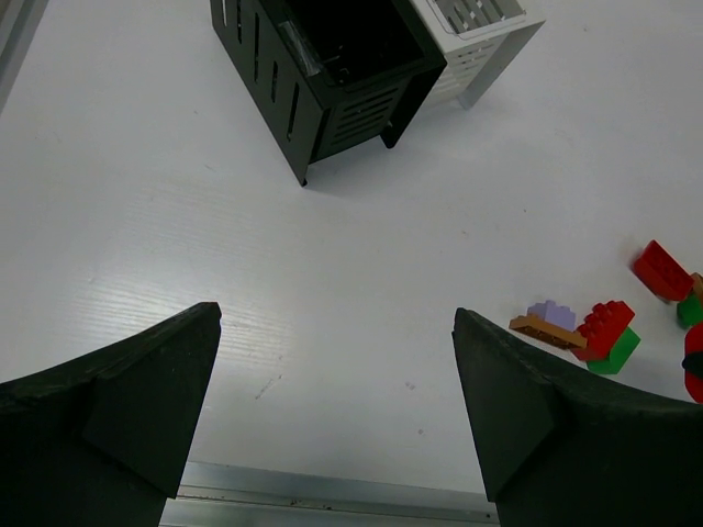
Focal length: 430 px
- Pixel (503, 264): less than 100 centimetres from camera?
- Yes.
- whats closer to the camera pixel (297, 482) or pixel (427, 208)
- Pixel (297, 482).
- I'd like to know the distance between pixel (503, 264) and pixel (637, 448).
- That's roughly 40.2 centimetres.
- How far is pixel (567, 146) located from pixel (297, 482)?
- 45.1 centimetres or so.
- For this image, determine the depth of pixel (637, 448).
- Looks like 5.4 centimetres.
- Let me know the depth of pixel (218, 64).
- Depth: 41.4 centimetres.
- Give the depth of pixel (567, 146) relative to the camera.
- Its depth is about 49.0 centimetres.
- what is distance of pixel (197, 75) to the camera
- 40.6 centimetres, roughly.
